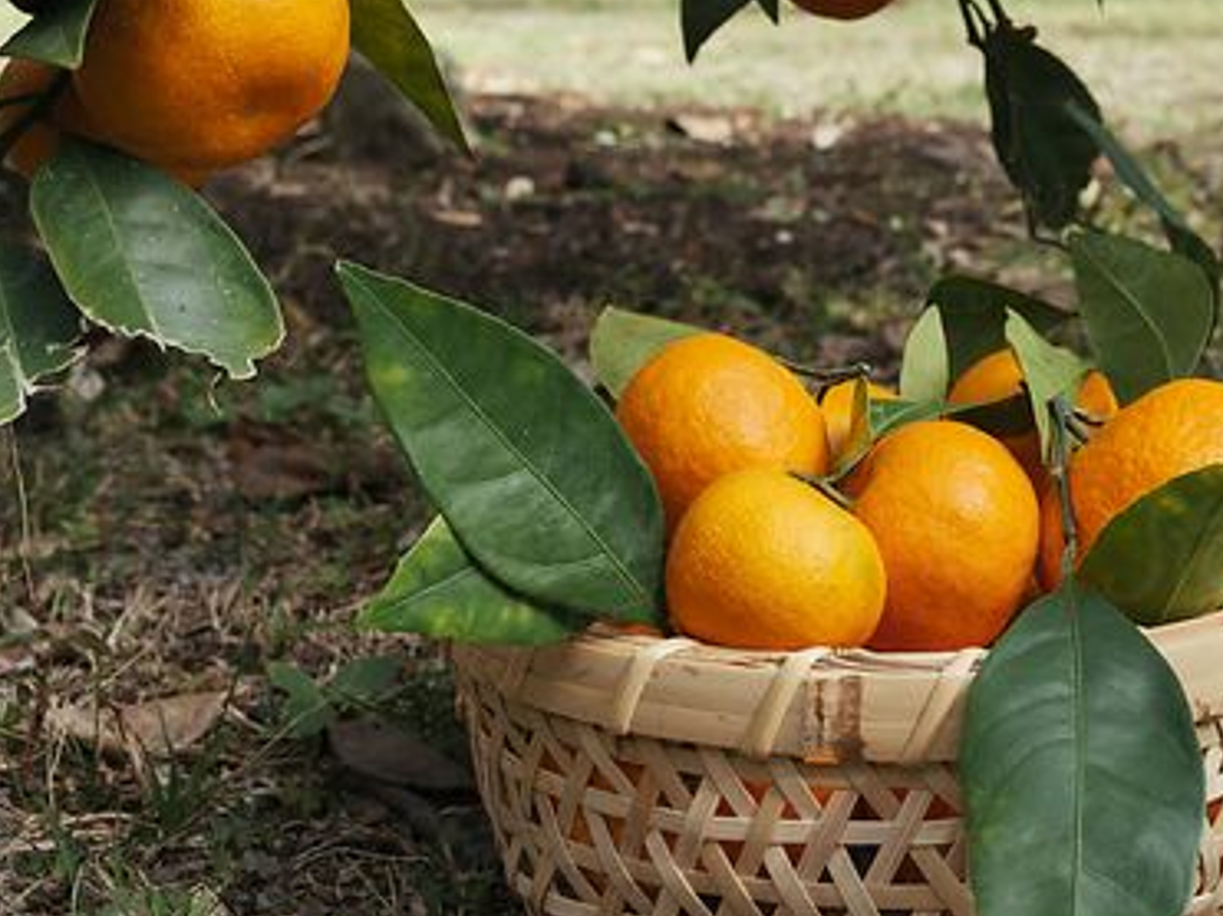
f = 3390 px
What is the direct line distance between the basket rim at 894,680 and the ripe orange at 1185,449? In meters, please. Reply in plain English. The distance separating the basket rim at 894,680 and the ripe orange at 1185,449 is roughly 0.113 m.
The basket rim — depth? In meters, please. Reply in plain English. From the lens, the basket rim is about 0.892 m away.
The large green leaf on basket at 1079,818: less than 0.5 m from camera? no
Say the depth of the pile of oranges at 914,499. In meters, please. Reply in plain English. The range from the camera to the pile of oranges at 914,499 is 0.944 m.
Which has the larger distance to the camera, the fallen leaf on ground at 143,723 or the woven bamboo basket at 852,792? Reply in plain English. Seen from the camera, of the fallen leaf on ground at 143,723 and the woven bamboo basket at 852,792 the further one is the fallen leaf on ground.
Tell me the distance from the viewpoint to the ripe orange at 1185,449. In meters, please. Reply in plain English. From the viewpoint of this photo, the ripe orange at 1185,449 is 0.947 m away.
